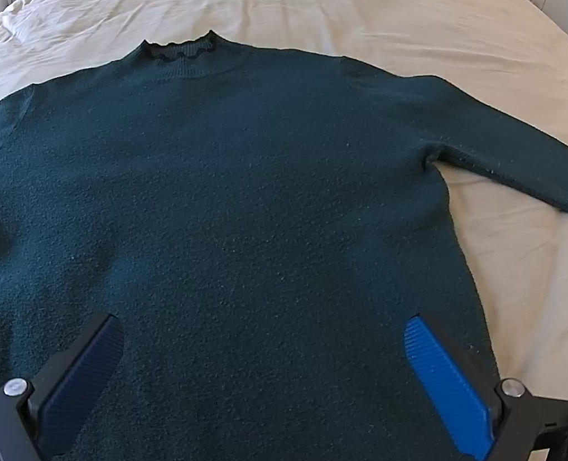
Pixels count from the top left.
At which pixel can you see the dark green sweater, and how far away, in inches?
<206, 219>, 9.6 in

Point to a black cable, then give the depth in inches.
not visible

